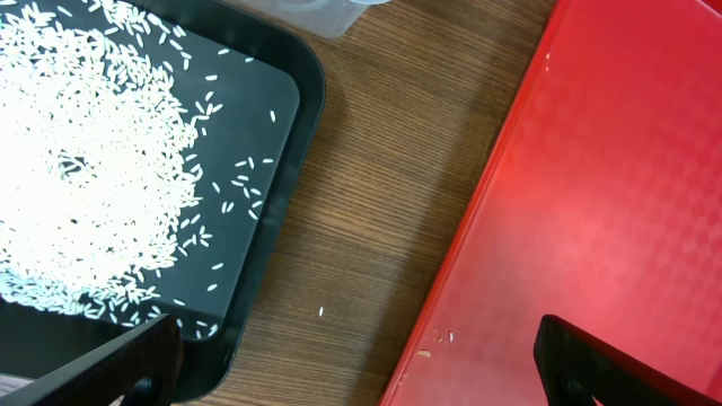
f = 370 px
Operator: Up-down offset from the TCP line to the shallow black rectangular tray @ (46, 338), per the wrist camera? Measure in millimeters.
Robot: down 72 millimetres
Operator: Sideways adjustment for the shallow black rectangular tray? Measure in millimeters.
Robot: left 162 millimetres
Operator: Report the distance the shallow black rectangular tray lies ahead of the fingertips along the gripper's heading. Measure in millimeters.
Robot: around 66 millimetres
